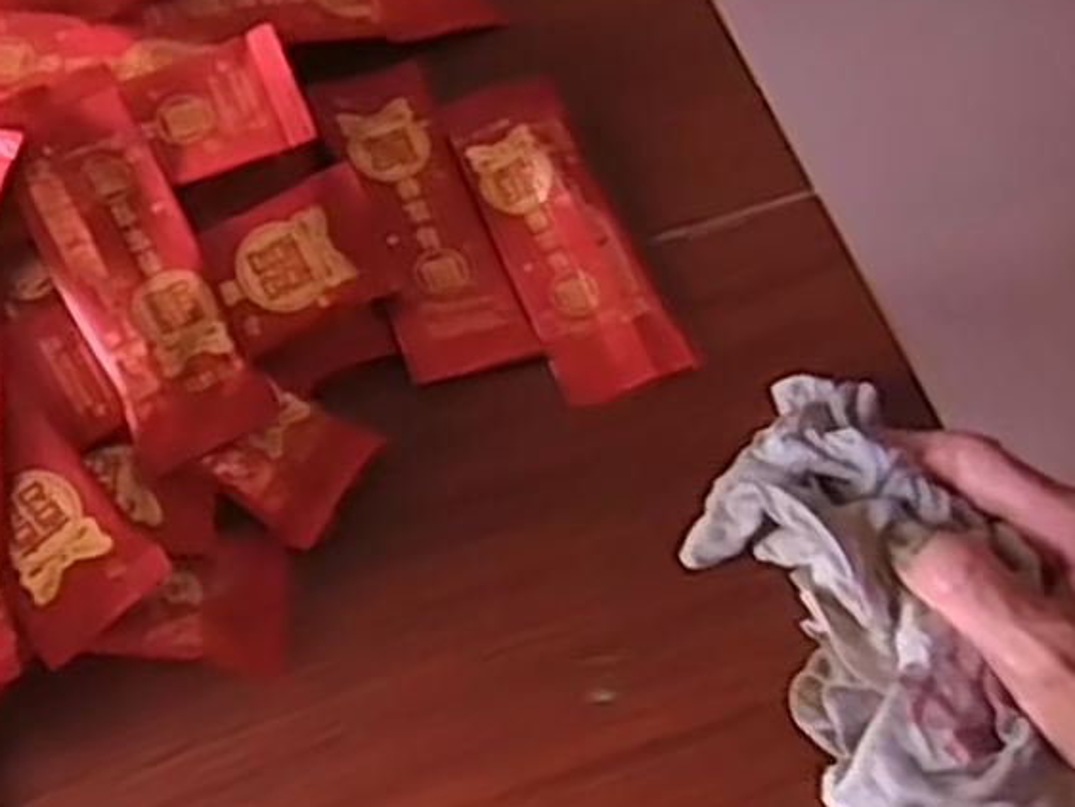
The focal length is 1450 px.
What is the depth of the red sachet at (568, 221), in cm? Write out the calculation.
Edge pixels: (475, 91), (636, 392)
Actual span: about 12.7 cm
Span in pixels = sqrt((636 - 475)^2 + (392 - 91)^2) = 341 px
Depth = focal length * actual span / span in pixels = 1450 * 12.7 / 341 = 54.0 cm
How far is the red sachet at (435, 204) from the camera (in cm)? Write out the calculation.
Edge pixels: (364, 73), (478, 375)
Actual span: about 12.0 cm
Span in pixels = sqrt((478 - 364)^2 + (375 - 73)^2) = 323 px
Depth = focal length * actual span / span in pixels = 1450 * 12.0 / 323 = 53.9 cm
